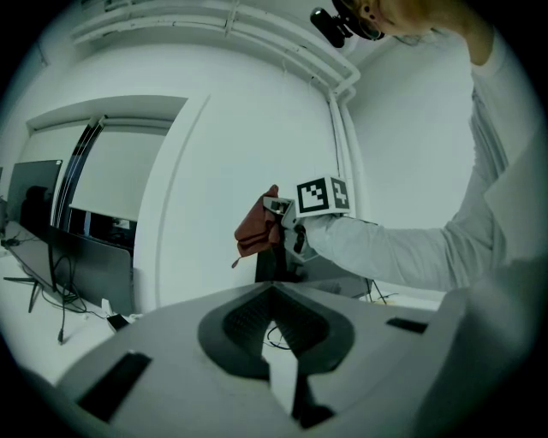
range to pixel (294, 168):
72.2cm
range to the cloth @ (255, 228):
33.3cm
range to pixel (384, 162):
89.5cm
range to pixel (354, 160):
97.1cm
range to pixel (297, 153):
74.7cm
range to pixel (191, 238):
46.0cm
